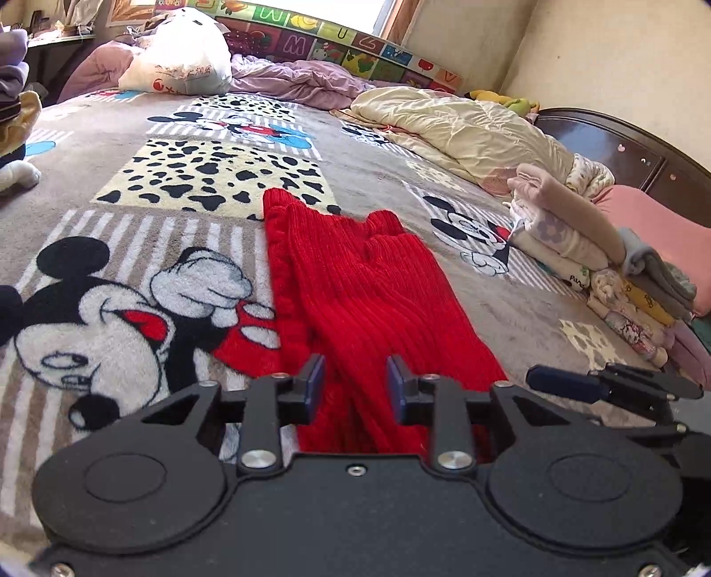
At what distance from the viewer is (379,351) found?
0.199m

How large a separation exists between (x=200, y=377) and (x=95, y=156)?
1.360 feet

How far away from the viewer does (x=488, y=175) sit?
86.8 cm

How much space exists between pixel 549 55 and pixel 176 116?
6.190 ft

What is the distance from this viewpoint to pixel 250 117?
71.7 cm

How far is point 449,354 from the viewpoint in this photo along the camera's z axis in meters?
0.230

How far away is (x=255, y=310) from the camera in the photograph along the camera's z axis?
0.238 meters

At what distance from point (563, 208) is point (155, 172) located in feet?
2.097

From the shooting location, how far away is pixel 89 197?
0.268 metres

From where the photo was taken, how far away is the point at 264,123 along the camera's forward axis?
2.294 ft

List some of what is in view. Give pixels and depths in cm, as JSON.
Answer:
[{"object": "white plastic bag", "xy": [177, 62], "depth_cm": 71.3}, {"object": "purple blanket", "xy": [293, 80], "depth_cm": 107.7}, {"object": "cartoon-print blanket", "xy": [133, 275], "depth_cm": 21.5}, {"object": "red ribbed knit garment", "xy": [355, 288], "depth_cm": 25.2}, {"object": "cream quilt", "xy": [466, 128], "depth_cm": 90.1}]

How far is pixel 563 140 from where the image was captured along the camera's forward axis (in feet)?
4.005

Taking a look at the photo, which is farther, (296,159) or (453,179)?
(453,179)

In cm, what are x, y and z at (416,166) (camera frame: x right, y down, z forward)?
(15.2, -30.8, 80.8)

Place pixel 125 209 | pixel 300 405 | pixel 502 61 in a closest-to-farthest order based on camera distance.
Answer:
pixel 300 405 → pixel 125 209 → pixel 502 61

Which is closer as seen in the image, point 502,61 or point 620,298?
point 620,298

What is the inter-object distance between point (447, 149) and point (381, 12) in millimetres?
1164

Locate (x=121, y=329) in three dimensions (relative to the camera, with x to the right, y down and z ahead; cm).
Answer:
(-15.5, 2.9, 17.6)
